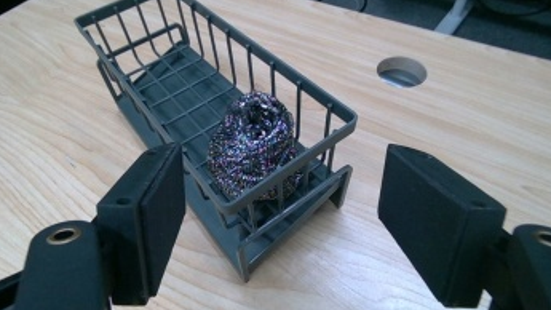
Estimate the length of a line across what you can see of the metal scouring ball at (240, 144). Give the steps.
Physical size ≈ 5.8 cm
Endpoints: (208, 168), (288, 112)
Size in pixels = √((288 − 208)² + (168 − 112)²) = 98 px
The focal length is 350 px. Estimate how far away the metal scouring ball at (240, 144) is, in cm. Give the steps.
Depth = focal length × physical size / size in pixels = 350 × 5.8 / 98 = 20.7 cm
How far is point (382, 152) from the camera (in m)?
0.30
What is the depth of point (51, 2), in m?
0.52
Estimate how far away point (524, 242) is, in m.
0.06
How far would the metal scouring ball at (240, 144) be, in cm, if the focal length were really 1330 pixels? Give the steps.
Depth = focal length × physical size / size in pixels = 1330 × 5.8 / 98 = 78.7 cm
